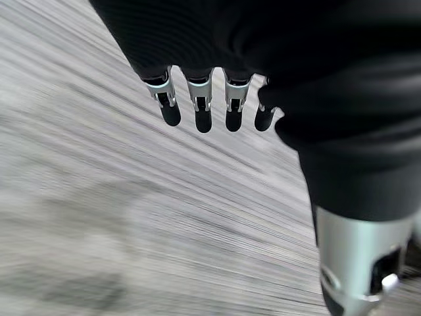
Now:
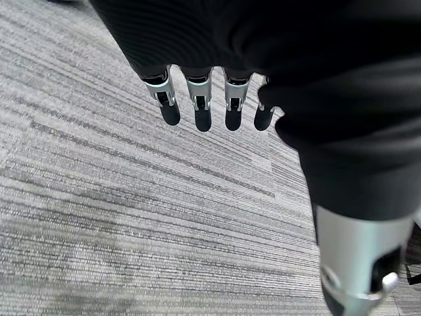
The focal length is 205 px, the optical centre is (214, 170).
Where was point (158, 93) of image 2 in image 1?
on the gripper
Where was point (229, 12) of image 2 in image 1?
on the gripper
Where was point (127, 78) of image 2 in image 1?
hidden
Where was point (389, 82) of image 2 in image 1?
on the gripper
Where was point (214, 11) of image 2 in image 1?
on the gripper
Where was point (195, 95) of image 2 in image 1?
on the gripper
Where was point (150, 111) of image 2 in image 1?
hidden
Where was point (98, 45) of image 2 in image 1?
hidden
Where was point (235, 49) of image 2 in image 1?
on the gripper
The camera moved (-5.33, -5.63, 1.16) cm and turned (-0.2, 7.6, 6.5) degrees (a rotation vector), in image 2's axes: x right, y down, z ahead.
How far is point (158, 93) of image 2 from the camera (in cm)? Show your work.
Match in image 1: it moves with the camera, so can't triangulate
Depth by eye ≈ 13.1 cm
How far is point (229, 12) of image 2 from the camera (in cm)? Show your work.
Match in image 1: it moves with the camera, so can't triangulate
Depth by eye ≈ 4.7 cm
